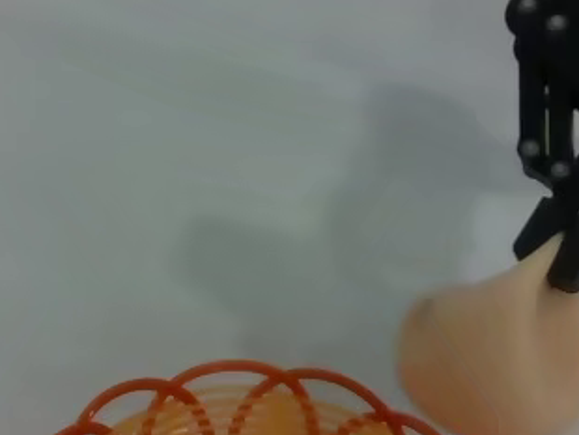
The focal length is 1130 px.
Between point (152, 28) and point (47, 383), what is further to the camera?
point (152, 28)

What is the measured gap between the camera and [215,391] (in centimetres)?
34.3

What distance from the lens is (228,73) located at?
1.948 feet

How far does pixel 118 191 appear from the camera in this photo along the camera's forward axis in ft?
1.604

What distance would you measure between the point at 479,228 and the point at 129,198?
6.38 inches

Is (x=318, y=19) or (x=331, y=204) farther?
(x=318, y=19)

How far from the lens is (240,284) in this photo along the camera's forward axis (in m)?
0.458

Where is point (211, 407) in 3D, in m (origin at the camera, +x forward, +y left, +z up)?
(0.342, 0.023, -0.058)

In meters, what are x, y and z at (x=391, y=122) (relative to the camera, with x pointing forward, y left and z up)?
(0.593, -0.051, 0.048)

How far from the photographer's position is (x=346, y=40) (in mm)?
655

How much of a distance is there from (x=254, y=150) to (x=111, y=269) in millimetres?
122

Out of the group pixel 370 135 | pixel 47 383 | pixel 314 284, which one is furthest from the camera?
pixel 370 135

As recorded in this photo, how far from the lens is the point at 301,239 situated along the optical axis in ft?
1.618

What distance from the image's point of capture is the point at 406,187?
0.548m

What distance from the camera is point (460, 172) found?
569mm

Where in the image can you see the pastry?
[499, 363]

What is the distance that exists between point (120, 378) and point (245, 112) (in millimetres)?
202

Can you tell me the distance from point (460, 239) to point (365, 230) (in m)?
0.044
